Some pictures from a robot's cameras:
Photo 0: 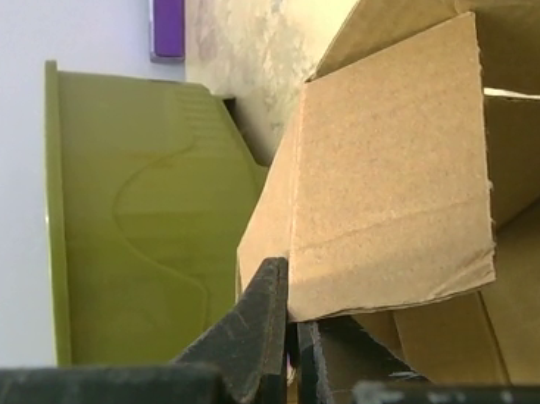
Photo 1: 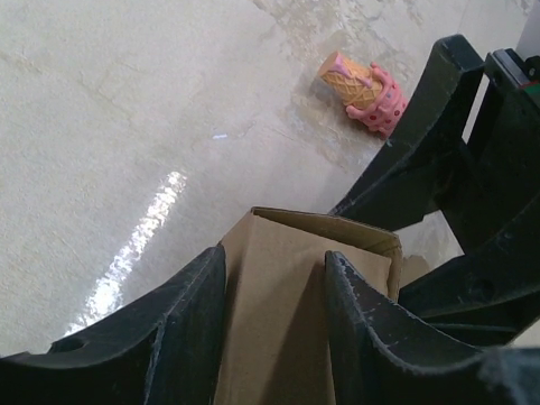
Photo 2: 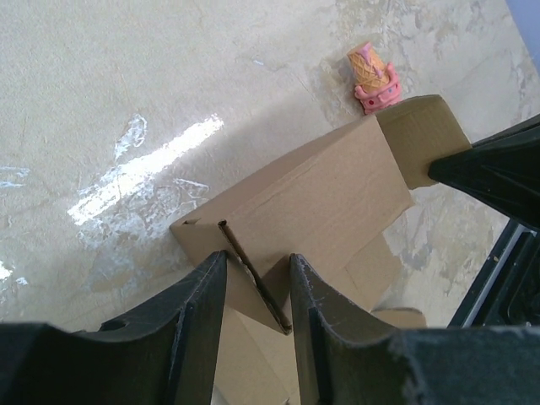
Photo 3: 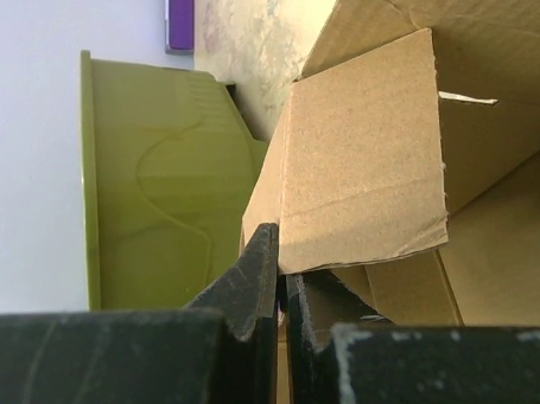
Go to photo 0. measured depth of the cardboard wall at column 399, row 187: 101 mm
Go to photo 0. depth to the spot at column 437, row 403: 32 mm
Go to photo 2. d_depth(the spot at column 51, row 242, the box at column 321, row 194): 32 mm
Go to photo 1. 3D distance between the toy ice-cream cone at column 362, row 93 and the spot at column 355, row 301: 216 mm
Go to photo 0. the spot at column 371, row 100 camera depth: 113 mm
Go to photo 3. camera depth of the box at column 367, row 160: 108 mm
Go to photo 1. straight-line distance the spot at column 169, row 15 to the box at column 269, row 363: 244 mm
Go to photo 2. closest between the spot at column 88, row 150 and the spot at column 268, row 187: the spot at column 268, row 187
